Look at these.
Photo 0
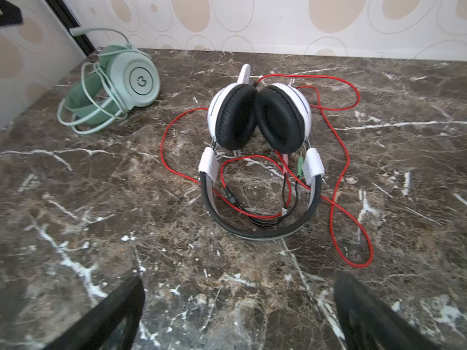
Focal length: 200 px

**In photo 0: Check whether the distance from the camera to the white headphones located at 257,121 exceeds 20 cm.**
Yes

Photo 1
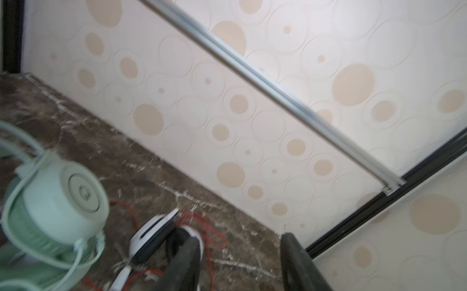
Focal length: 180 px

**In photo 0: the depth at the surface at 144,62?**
Somewhere near 41 cm.

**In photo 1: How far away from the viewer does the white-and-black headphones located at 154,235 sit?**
I'd estimate 38 cm.

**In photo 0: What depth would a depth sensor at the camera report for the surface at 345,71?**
The depth is 41 cm.

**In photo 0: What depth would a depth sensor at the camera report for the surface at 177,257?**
Roughly 27 cm.

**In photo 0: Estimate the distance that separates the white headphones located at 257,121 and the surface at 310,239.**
About 19 cm, straight-line.

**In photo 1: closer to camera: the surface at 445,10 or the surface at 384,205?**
Looks like the surface at 445,10.

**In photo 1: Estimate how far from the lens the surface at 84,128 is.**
It's roughly 58 cm from the lens.

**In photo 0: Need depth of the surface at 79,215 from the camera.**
It's roughly 34 cm from the lens.

